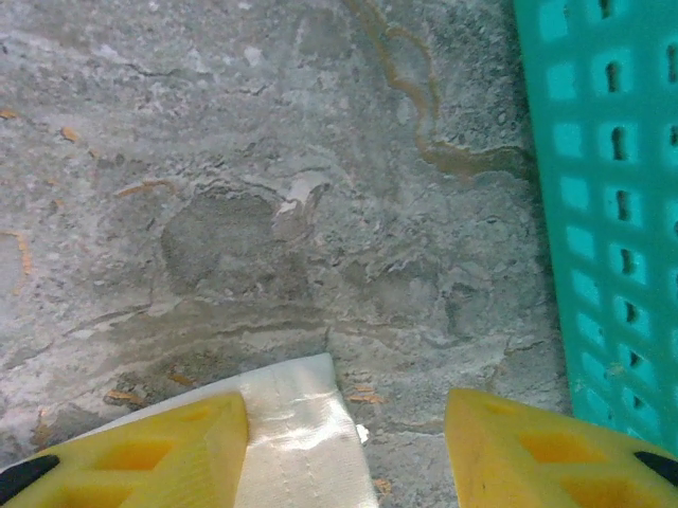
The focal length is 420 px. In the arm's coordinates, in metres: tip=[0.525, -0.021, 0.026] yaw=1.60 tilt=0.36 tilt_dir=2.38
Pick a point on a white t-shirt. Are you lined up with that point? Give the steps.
White t-shirt: pixel (298, 424)
Spot straight below the gripper: (338, 398)
Offset right in the image ≈ -0.010 m
Offset up in the image ≈ -0.006 m
Image right, in the arm's axes = (cos(yaw), sin(yaw)) = (cos(1.60), sin(1.60)) = (-0.029, 1.000)
Image up, in the arm's axes = (-sin(yaw), cos(yaw)) = (-1.000, -0.029)
Move = offset right · image right + offset up · image up = -0.010 · (-0.029, 1.000) + (-0.006) · (-1.000, -0.029) = (0.006, -0.010) m
New position = tip + move = (0.525, -0.021) + (0.006, -0.010) = (0.531, -0.031) m
Length of the move = √(0.006² + (-0.010)²) = 0.012 m
Lined up (within 0.02 m)? 0.012 < 0.02, so yes
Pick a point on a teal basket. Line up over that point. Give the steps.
Teal basket: pixel (614, 212)
Spot straight below the gripper: (338, 398)
Offset right in the image ≈ 0.042 m
Offset up in the image ≈ 0.046 m
Image right, in the arm's axes = (cos(yaw), sin(yaw)) = (cos(1.60), sin(1.60)) = (-0.029, 1.000)
Image up, in the arm's axes = (-sin(yaw), cos(yaw)) = (-1.000, -0.029)
Move = offset right · image right + offset up · image up = 0.042 · (-0.029, 1.000) + 0.046 · (-1.000, -0.029) = (-0.047, 0.041) m
New position = tip + move = (0.525, -0.021) + (-0.047, 0.041) = (0.478, 0.020) m
Length of the move = √((-0.047)² + 0.041²) = 0.062 m
Lined up before the move (within 0.02 m)? 0.062 ≥ 0.02, so no
